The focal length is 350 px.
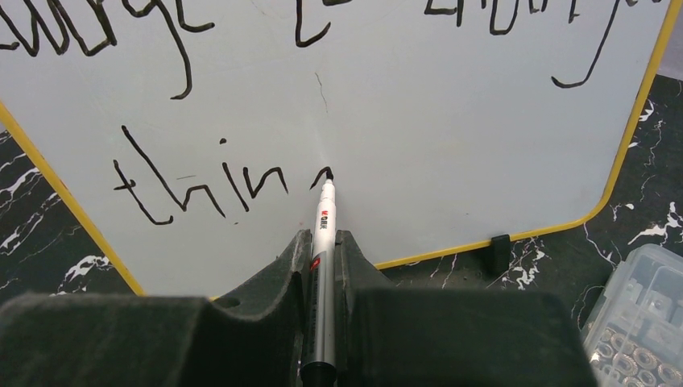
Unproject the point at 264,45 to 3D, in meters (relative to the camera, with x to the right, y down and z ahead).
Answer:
(-0.037, -0.072, 0.167)

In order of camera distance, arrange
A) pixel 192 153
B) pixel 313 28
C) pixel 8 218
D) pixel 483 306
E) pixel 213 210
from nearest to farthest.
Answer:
pixel 483 306
pixel 313 28
pixel 192 153
pixel 213 210
pixel 8 218

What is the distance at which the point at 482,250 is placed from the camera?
28.4 centimetres

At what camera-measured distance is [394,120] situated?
193 millimetres

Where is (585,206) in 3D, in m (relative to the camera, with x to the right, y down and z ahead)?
(0.175, 0.007, 0.249)

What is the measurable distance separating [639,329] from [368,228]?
0.570 feet

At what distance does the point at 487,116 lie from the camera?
0.648 feet

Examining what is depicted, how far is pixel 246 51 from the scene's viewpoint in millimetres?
167

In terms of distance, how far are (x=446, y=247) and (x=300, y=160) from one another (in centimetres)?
12.4

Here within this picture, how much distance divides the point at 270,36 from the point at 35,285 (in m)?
0.31

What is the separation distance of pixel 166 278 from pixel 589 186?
11.76 inches

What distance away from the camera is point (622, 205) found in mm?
295

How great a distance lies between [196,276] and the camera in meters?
0.24

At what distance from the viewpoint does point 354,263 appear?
0.335 feet

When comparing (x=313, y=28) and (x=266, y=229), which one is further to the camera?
(x=266, y=229)

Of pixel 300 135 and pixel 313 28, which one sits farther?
pixel 300 135

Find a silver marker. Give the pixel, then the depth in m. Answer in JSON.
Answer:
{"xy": [324, 243], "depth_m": 0.137}

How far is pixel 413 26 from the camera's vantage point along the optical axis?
0.549 ft
